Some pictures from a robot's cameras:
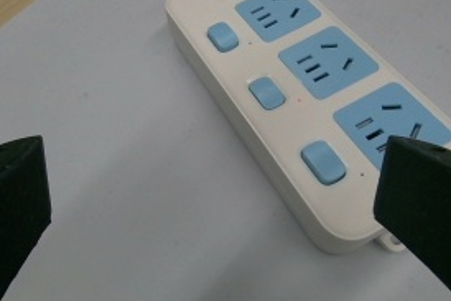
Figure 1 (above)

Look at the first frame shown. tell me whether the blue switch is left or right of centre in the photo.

right

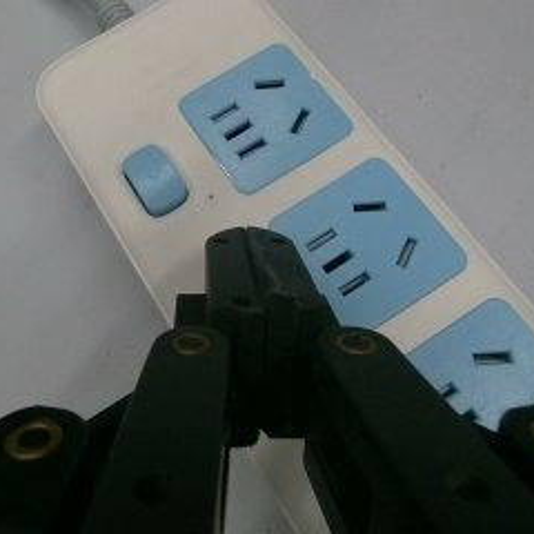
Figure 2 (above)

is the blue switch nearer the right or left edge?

left

